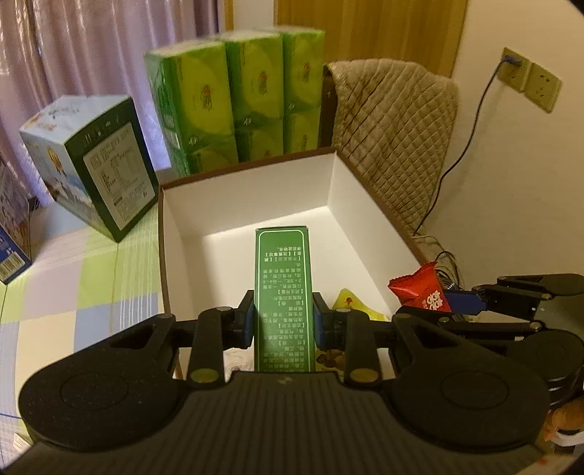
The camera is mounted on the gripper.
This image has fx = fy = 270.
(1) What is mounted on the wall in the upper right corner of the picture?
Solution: Electrical wall sockets
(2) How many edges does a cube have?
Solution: Twelve edges
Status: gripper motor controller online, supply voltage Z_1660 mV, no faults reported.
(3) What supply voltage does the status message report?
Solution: The reported supply voltage is Z_1660 mV.
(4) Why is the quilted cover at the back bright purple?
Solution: The quilted cover is not purple; it is beige.
(5) Is point (254, 19) more distant from the camera than 7 inches? Write 1 for yes and 0 for no.
Solution: 1
(6) Determine whether the green carton at (283, 289) is located at a distance greater than 6.8 inches from the camera. Write 1 for yes and 0 for no.
Solution: 0
(7) In this picture, how far from the camera is point (369, 230)? Tell me briefly.
Solution: Approximately 13 inches.
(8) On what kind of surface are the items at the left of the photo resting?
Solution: They are resting on a table surface with a pastel checked pattern.
